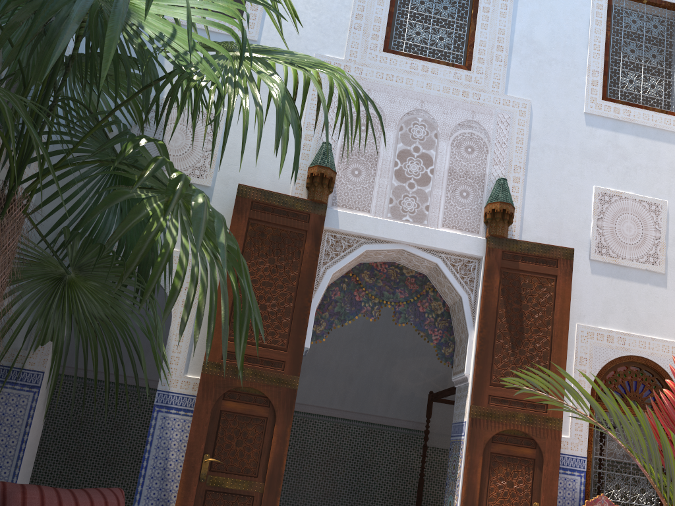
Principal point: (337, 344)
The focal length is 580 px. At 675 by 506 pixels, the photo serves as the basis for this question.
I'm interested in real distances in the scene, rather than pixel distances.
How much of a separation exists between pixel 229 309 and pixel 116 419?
3.21 metres

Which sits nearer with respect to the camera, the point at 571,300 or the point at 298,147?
the point at 298,147

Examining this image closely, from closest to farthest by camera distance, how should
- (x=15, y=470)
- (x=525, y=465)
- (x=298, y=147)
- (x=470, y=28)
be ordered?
(x=298, y=147) → (x=15, y=470) → (x=525, y=465) → (x=470, y=28)

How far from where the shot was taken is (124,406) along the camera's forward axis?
19.8 feet

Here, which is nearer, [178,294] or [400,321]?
[178,294]

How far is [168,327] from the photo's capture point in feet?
20.5

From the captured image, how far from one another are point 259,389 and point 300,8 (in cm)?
268

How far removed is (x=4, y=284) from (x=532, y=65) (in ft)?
12.4

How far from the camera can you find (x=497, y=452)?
3.54 metres

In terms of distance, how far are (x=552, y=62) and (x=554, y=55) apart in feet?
0.22

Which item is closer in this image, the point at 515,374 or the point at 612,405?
the point at 612,405

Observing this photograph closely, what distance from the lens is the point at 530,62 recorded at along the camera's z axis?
4.19m

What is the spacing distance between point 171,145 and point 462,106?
201 centimetres

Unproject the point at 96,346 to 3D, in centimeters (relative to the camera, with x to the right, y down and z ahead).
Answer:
(-144, 2, 344)

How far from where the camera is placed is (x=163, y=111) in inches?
90.2

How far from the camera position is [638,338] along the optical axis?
388 centimetres

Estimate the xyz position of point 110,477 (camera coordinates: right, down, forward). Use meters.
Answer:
(-2.32, 1.36, 5.90)

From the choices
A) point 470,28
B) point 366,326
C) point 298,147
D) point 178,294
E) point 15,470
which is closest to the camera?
point 298,147

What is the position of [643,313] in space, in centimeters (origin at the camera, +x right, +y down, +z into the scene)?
(208, -21, 393)

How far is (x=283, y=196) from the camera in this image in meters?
3.65

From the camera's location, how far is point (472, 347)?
373 centimetres

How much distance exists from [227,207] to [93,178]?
2.65 ft

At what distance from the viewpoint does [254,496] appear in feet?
10.9
